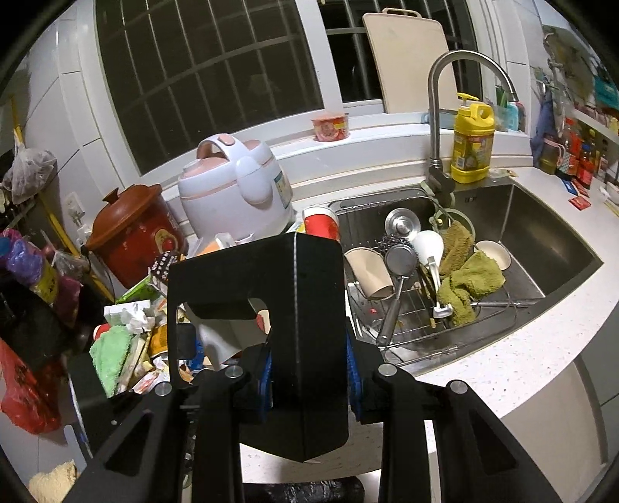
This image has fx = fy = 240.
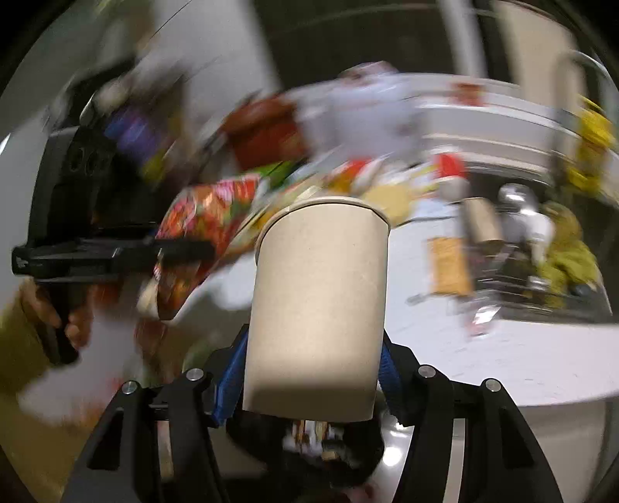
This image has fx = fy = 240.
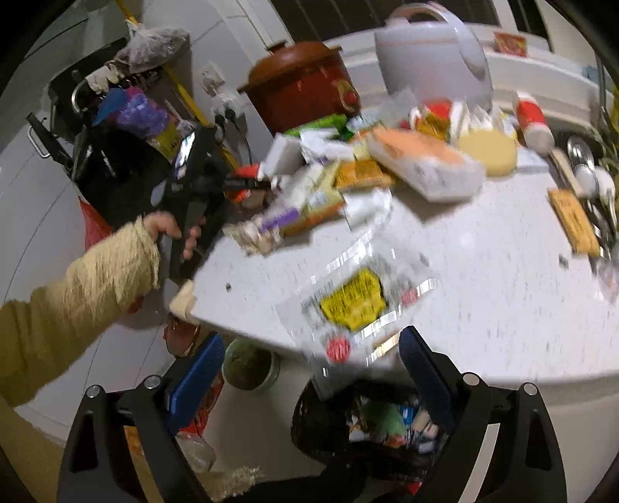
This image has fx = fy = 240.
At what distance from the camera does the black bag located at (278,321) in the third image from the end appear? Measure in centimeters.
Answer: ~8.9 cm
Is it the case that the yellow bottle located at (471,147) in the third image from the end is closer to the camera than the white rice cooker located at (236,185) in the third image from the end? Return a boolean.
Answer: False
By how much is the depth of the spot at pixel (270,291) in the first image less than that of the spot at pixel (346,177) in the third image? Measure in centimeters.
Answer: 17.0 cm
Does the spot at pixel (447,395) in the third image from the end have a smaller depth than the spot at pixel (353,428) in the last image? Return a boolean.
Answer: True
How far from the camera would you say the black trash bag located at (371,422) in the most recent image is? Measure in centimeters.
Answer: ~69.3 cm
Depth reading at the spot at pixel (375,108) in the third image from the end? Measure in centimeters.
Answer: ~59.4 cm
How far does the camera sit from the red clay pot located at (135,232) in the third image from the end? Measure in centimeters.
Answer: ~38.2 cm
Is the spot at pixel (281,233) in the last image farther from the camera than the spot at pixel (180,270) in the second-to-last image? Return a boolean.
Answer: True
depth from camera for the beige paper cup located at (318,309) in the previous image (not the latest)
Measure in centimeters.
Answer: ~8.4 cm
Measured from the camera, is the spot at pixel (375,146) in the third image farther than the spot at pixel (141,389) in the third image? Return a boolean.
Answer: True
